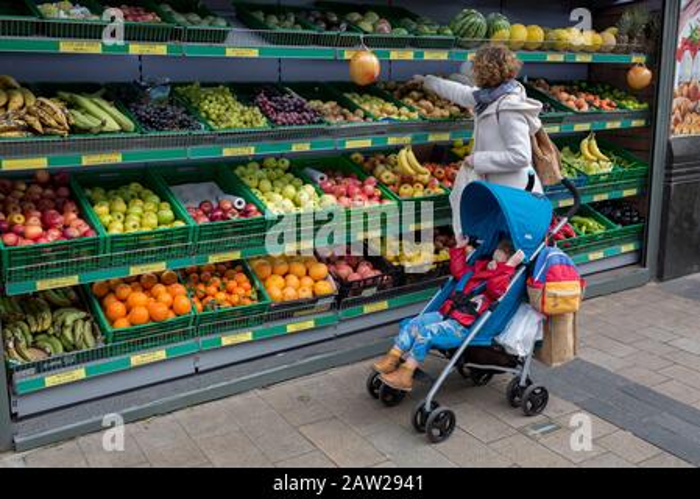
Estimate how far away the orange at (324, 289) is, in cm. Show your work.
Edge pixels: (313, 288), (335, 288)
Real span: about 14.7 cm
Span in pixels = 335 - 313 = 22 px
Focal length: about 700 px
Depth = focal length * real span / span in pixels = 700 * 14.7 / 22 = 467.7 cm
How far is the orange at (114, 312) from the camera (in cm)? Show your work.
Edge pixels: (106, 316), (125, 305)
Real span: about 12.9 cm
Span in pixels = sqrt((125 - 106)^2 + (316 - 305)^2) = 22 px
Depth = focal length * real span / span in pixels = 700 * 12.9 / 22 = 410.5 cm
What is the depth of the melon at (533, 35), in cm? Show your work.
Edge pixels: (534, 24), (534, 49)
Real span: about 20.5 cm
Span in pixels = 49 - 24 = 25 px
Depth = focal length * real span / span in pixels = 700 * 20.5 / 25 = 574.0 cm
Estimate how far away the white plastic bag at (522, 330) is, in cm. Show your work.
Edge pixels: (538, 312), (507, 353)
Real span: about 29.1 cm
Span in pixels = sqrt((538 - 507)^2 + (353 - 312)^2) = 51 px
Depth = focal length * real span / span in pixels = 700 * 29.1 / 51 = 399.4 cm
